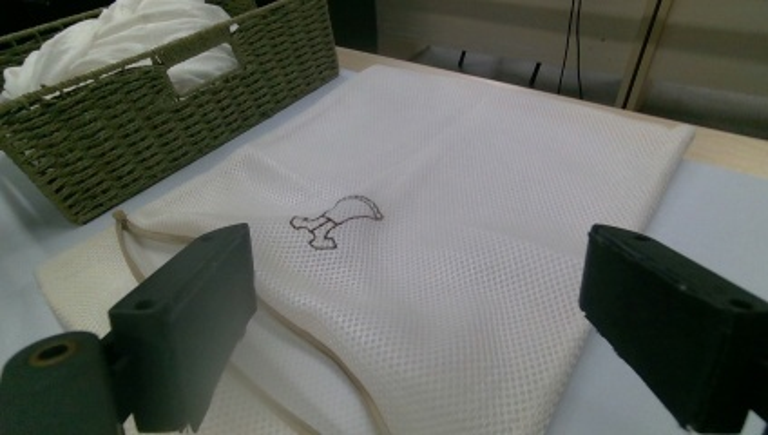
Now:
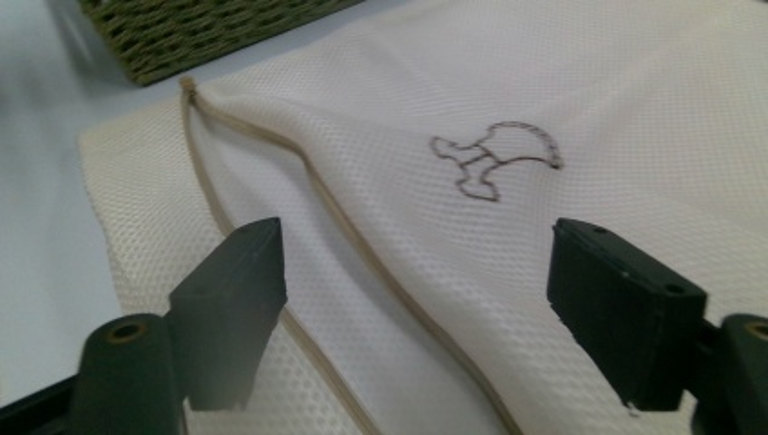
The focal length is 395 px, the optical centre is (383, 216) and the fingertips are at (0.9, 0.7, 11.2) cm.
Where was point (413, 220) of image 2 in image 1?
[281, 270]
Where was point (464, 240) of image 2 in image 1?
[316, 276]
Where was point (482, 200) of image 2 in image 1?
[326, 249]
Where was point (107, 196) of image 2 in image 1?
[68, 305]
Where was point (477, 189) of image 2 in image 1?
[322, 243]
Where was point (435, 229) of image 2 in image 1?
[296, 273]
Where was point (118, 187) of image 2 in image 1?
[75, 298]
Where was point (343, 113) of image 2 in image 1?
[237, 213]
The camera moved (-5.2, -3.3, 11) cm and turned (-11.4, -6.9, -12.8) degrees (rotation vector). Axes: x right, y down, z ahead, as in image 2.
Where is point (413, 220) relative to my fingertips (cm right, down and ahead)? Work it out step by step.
Match in image 1: (281, 270)
Lens distortion: small
With the camera's turn undone = (281, 270) rotated by (11.4, 6.9, 12.8) degrees = (330, 173)
Shift in x = 330 - 413 = -83 px
Pixels from centre = 330 - 383 = -53 px
Depth = (focal length * move right - pixels from centre * move ahead) / shift = (395 * (-5.2) - (-53) * 11) / (-83) = (-2054 - (-583)) / (-83) = -1471 / (-83) = 17.7 cm
Right of the camera = (x - centre x) * depth / focal length = (413 - 383) * 17.7 / 395 = 1.3 cm
Down from the camera = (y - centre y) * depth / focal length = (220 - 216) * 17.7 / 395 = 0.2 cm
Offset = (right, down, depth) - fingertips = (1.3, 0.2, 17.7) - (0.9, 0.7, 11.2) = (0.4, -0.5, 6.5) cm
Between the fingers? no
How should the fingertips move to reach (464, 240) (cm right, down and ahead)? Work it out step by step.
Match in image 1: (316, 276)
Lens distortion: small
With the camera's turn undone = (316, 276) rotated by (11.4, 6.9, 12.8) degrees = (362, 186)
Shift in x = 362 - 464 = -102 px
Pixels from centre = 362 - 383 = -21 px
Depth = (focal length * move right - pixels from centre * move ahead) / shift = (395 * (-5.2) - (-21) * 11) / (-102) = (-2054 - (-231)) / (-102) = -1823 / (-102) = 17.9 cm
Right of the camera = (x - centre x) * depth / focal length = (464 - 383) * 17.9 / 395 = 3.7 cm
Down from the camera = (y - centre y) * depth / focal length = (240 - 216) * 17.9 / 395 = 1.1 cm
Offset = (right, down, depth) - fingertips = (3.7, 1.1, 17.9) - (0.9, 0.7, 11.2) = (2.8, 0.4, 6.7) cm
Between the fingers? no
